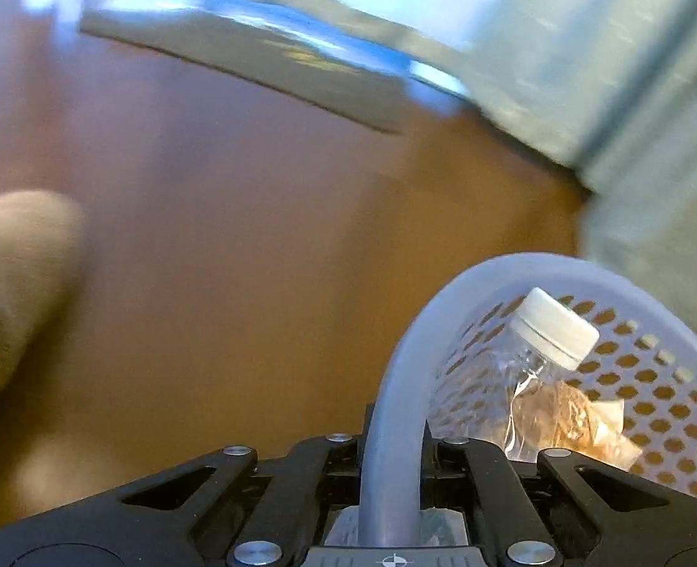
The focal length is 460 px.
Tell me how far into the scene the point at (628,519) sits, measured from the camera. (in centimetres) 5.5 centimetres
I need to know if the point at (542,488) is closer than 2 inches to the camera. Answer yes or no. no
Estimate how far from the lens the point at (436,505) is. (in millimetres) 86 millimetres
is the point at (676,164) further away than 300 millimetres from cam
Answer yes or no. yes
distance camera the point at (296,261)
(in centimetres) 36.3 centimetres
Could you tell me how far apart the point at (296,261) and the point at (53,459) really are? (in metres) 0.229 metres
